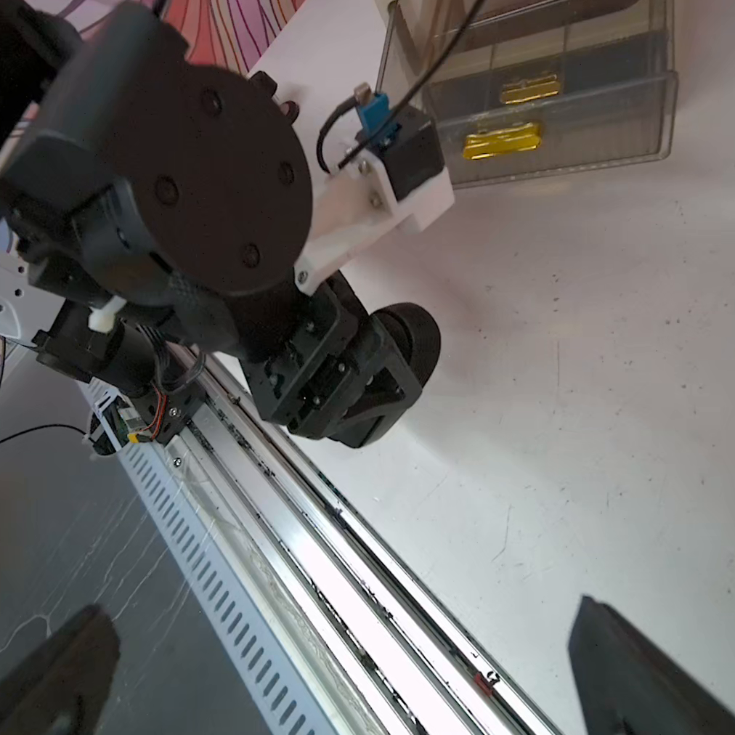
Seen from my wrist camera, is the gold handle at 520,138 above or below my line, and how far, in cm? up by 6.3 cm
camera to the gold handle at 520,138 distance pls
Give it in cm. approximately 31.8 cm
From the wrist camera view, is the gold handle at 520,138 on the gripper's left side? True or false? false
